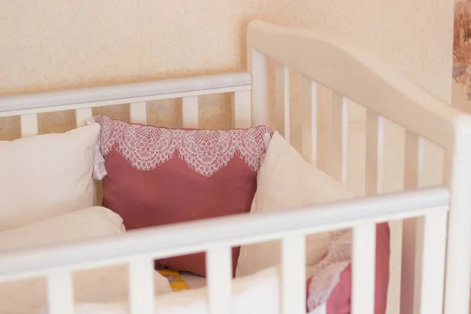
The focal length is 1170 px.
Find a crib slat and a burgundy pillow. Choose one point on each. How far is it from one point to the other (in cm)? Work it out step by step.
Crib slat: at (340, 137), depth ≈ 206.9 cm
Burgundy pillow: at (178, 177), depth ≈ 223.0 cm
Gap in the image plane ≈ 30.3 cm
Depth gap = 223.0 - 206.9 = 16.1 cm
Distance = √(gap in the image plane² + depth gap²) = √(30.3² + 16.1²) = 34.3 cm
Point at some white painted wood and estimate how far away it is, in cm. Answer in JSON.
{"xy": [357, 78], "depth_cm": 192.7}
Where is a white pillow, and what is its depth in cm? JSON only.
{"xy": [286, 195], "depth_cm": 205.2}
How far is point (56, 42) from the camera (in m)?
2.350
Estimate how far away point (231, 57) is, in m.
2.461
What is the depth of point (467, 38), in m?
2.522
